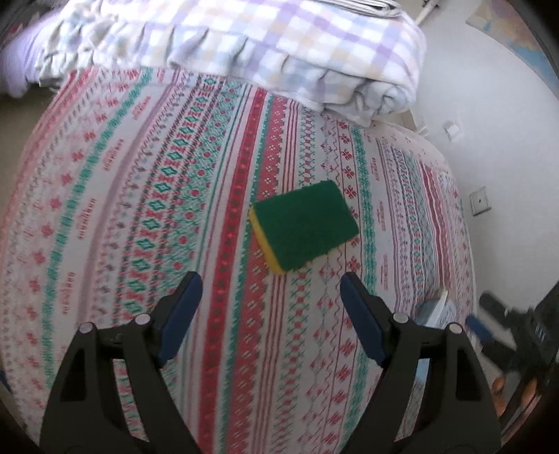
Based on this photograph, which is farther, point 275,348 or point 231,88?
point 231,88

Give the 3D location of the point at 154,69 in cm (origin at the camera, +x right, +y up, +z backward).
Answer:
(-15.4, 19.9, -20.0)

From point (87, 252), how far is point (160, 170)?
10.1 centimetres

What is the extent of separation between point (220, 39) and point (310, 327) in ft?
0.97

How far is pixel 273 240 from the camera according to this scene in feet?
0.51

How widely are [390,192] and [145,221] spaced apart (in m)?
0.29

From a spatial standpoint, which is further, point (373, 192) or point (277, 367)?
point (373, 192)

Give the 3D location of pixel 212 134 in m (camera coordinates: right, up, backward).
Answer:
(-0.061, 0.090, -0.207)

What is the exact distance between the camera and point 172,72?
0.21 m

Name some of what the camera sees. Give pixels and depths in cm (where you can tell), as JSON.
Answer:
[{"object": "patterned bed cover", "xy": [140, 210], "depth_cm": 15.9}, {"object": "green-and-yellow sponge", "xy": [304, 227], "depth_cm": 16.6}, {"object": "socket", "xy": [479, 204]}, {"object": "folded checked blanket", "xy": [245, 45], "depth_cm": 17.0}]

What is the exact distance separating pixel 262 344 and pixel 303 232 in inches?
3.81

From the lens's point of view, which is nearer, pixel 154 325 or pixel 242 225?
pixel 154 325

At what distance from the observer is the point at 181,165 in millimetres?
185

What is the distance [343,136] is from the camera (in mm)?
267

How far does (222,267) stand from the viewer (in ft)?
0.55

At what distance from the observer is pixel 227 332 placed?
0.15m

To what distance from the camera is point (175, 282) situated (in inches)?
5.91

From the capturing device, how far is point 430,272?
0.23m
